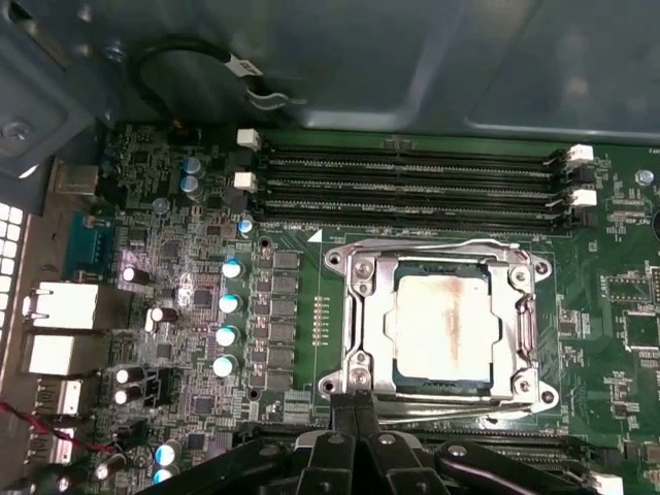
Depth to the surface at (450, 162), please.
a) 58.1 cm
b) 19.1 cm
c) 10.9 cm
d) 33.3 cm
b)
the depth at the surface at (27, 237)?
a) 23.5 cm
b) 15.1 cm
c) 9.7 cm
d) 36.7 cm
b)
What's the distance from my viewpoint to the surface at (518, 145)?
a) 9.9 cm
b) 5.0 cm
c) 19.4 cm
c)
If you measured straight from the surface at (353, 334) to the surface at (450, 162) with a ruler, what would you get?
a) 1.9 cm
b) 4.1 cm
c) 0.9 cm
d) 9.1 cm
d)
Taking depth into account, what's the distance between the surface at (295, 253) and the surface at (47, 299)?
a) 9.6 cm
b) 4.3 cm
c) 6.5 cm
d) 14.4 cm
a)
